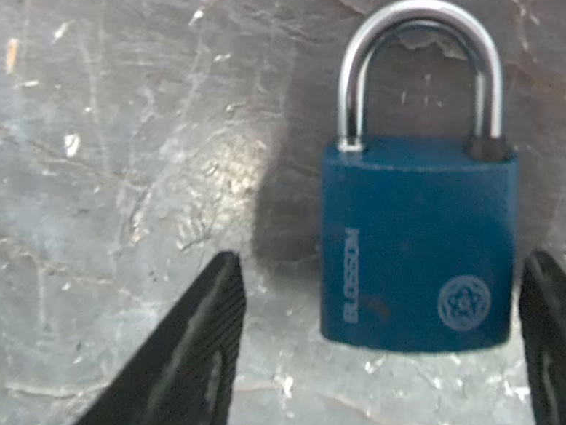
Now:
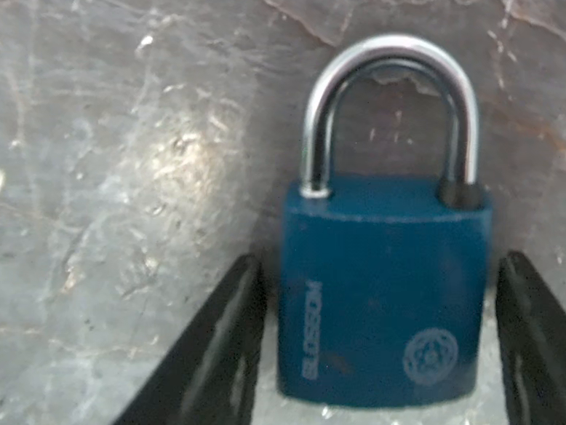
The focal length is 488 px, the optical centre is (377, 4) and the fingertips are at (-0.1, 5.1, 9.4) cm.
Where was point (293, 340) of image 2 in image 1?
[334, 286]
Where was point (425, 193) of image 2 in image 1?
[454, 148]
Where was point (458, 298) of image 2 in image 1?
[488, 246]
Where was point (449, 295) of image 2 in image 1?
[479, 243]
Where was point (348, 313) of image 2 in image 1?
[384, 258]
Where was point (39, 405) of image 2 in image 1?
[111, 351]
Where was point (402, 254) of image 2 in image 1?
[433, 202]
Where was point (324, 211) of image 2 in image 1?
[359, 162]
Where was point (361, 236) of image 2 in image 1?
[394, 184]
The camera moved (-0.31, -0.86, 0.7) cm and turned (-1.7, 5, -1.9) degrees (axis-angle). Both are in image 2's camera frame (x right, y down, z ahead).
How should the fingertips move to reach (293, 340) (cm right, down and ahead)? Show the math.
In image 1: (334, 286)
Lens distortion: small
Corrected for the turn = (334, 286) rotated by (1.7, -5, 1.9) degrees = (283, 268)
Disparity in y = 268 - 340 = -72 px
Pixels from centre = 268 - 4 = 264 px
Depth = (focal length × move down - pixels from centre × move ahead) / disparity = (488 × (-0.86) - 264 × 0.7) / (-72) = (-419.68 - 184.8) / (-72) = -604.48 / (-72) = 8.4 cm
Right of the camera ≈ -1.4 cm
Down from the camera ≈ 5.4 cm
From the fingertips = (right, down, depth) - fingertips = (-1.4, 5.4, 8.4) - (-0.1, 5.1, 9.4) = (-1.3, 0.3, -1.0) cm
Would the fingertips close on that exact spot? yes
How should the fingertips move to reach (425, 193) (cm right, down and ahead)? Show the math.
In image 1: (454, 148)
Lens distortion: small
Corrected for the turn = (454, 148) rotated by (1.7, -5, 1.9) degrees = (406, 133)
Disparity in y = 133 - 193 = -60 px
Pixels from centre = 133 - 4 = 129 px
Depth = (focal length × move down - pixels from centre × move ahead) / disparity = (488 × (-0.86) - 129 × 0.7) / (-60) = (-419.68 - 90.3) / (-60) = -509.98 / (-60) = 8.5 cm
Right of the camera ≈ 0.8 cm
Down from the camera ≈ 3.1 cm
From the fingertips = (right, down, depth) - fingertips = (0.8, 3.1, 8.5) - (-0.1, 5.1, 9.4) = (0.9, -2.0, -0.9) cm
Would the fingertips close on that exact spot? no
